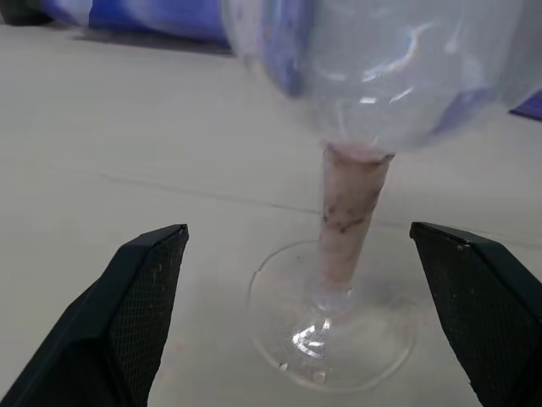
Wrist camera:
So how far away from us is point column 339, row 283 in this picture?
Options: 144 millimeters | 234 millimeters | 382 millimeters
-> 144 millimeters
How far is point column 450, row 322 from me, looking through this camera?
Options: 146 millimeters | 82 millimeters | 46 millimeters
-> 82 millimeters
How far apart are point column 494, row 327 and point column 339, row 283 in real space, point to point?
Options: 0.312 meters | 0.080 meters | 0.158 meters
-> 0.080 meters
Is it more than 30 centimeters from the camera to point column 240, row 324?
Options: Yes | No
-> No
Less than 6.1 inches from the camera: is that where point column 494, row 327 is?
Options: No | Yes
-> Yes
